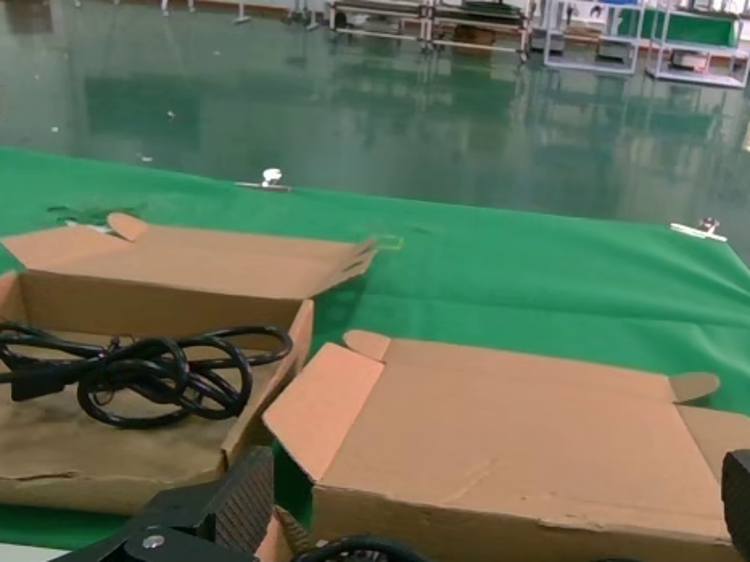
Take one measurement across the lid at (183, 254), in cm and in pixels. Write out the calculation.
Physical span ≈ 31.2 cm
Edges: (15, 236), (359, 274)
Span in pixels = sqrt((359 - 15)^2 + (274 - 236)^2) = 346 px
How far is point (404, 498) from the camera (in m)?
0.334
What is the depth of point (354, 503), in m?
0.332
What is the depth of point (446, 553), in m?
0.331
